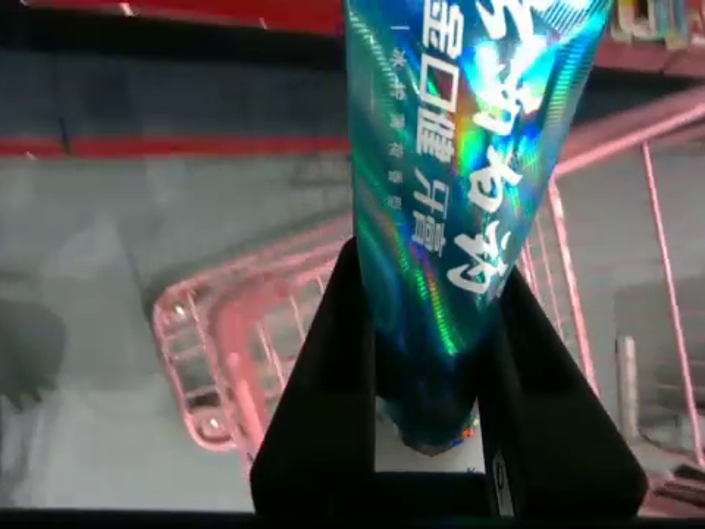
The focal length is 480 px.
the spot at pixel (x=12, y=372) depth value - 778 mm.
camera-to-spot at pixel (x=250, y=203) distance - 889 mm.
true distance the spot at pixel (x=62, y=85) to the spot at pixel (x=248, y=218) - 342 mm.
depth reading for the spot at pixel (x=135, y=112) - 786 mm.
sensor-to-spot at pixel (x=62, y=85) distance - 744 mm.
distance from camera to the spot at pixel (x=91, y=218) - 796 mm.
